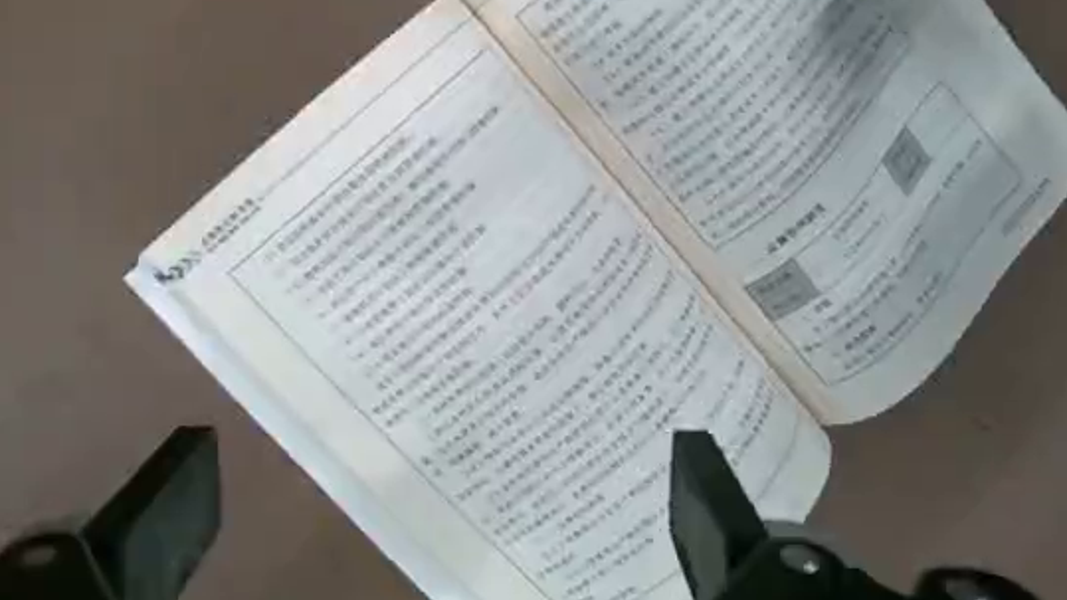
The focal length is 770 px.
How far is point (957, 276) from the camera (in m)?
0.314
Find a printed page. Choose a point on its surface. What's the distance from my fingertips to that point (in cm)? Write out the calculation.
Where the fingertips would meet: at (449, 440), depth ~ 15.6 cm
Printed page: at (422, 288), depth ~ 26.2 cm
Forward = object depth - fingertip depth = 26.2 - 15.6 = 10.6 cm
Right of the fingertips ~ -1.5 cm
Down from the fingertips ~ -1.8 cm
Straight-line distance = sqrt(forward**2 + right**2 + down**2) = sqrt(10.6**2 + (-1.5)**2 + (-1.8)**2) = 10.9 cm
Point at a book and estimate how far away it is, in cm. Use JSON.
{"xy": [674, 175], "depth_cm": 29.0}
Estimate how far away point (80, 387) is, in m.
0.286
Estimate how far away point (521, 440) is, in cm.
27.5
